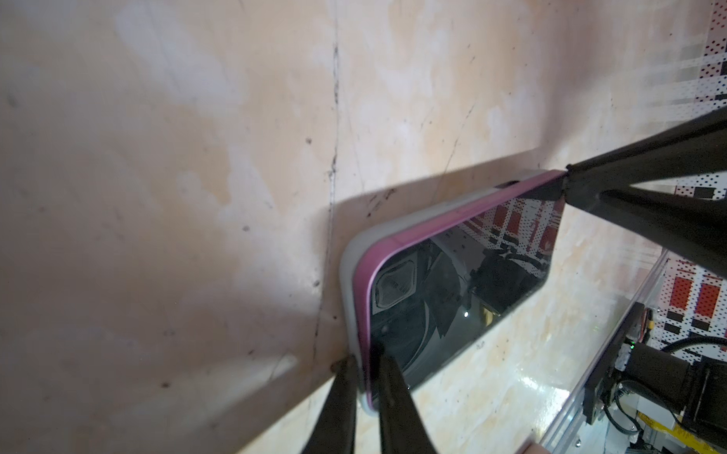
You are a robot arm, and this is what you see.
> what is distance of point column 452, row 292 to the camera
roughly 10.8 cm
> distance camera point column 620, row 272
roughly 32.4 cm
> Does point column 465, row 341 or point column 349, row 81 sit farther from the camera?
point column 465, row 341
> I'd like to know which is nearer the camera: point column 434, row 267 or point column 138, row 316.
point column 138, row 316
